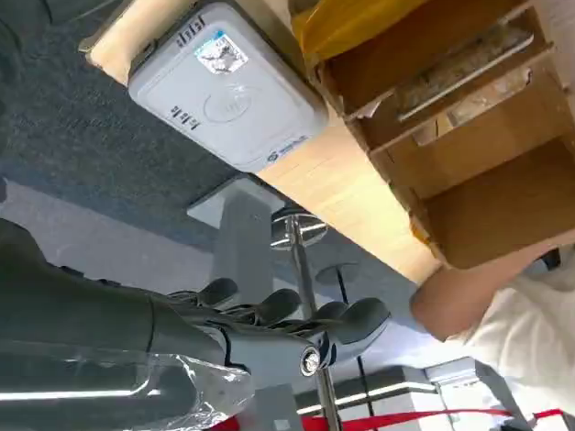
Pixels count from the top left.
Looking through the camera, the QR sticker at (222,58) is about 0.23 meters away.
